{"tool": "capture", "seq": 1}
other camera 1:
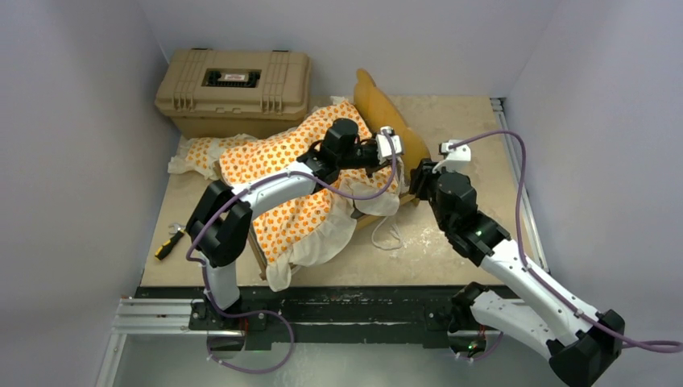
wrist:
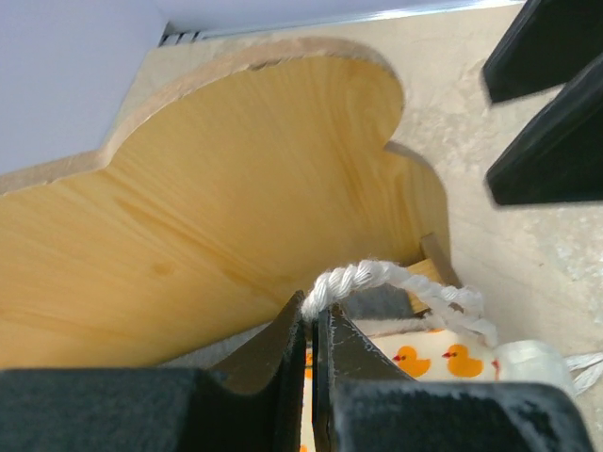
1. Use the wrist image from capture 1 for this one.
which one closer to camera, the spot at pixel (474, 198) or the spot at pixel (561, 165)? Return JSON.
{"estimate": "spot at pixel (561, 165)"}
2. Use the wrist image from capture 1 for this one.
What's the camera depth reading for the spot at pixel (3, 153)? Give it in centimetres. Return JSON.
{"estimate_cm": 46.9}
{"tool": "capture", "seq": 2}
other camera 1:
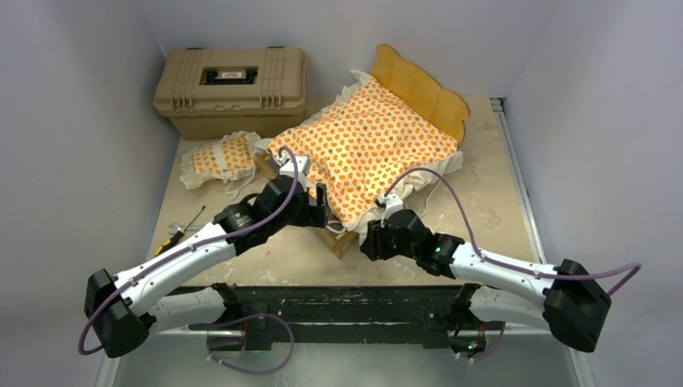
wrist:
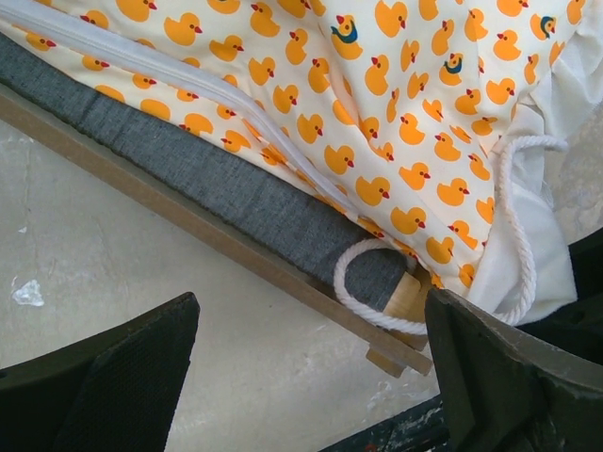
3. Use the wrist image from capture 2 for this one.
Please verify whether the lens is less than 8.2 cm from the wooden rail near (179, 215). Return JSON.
{"estimate": false}
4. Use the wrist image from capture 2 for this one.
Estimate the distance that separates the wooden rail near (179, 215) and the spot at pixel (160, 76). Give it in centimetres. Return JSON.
{"estimate_cm": 7.5}
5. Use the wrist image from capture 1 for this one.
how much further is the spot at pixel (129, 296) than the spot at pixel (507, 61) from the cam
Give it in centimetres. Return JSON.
{"estimate_cm": 9.4}
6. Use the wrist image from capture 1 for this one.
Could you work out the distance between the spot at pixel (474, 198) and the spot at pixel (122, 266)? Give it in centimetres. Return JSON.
{"estimate_cm": 28.6}
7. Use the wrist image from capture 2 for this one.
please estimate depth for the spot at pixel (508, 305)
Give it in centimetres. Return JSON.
{"estimate_cm": 19.7}
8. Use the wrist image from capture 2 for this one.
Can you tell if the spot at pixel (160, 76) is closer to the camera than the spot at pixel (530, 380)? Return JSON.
{"estimate": false}
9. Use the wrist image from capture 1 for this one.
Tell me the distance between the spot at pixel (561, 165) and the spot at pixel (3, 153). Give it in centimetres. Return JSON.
{"estimate_cm": 54.5}
